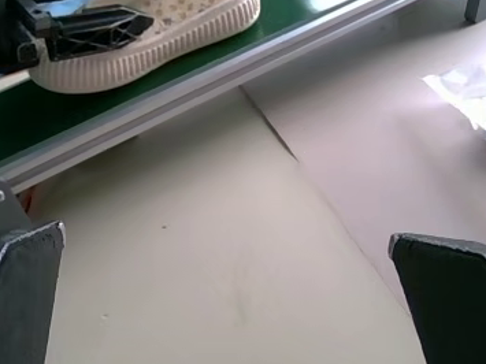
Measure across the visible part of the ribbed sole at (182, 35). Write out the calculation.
Physical size ≈ 16.0 cm
Edge pixels: (43, 87), (259, 8)
Size in pixels = √((259 − 43)² + (87 − 8)²) = 230 px
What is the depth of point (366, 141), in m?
0.372
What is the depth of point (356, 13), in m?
0.391
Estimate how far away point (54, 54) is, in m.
0.313
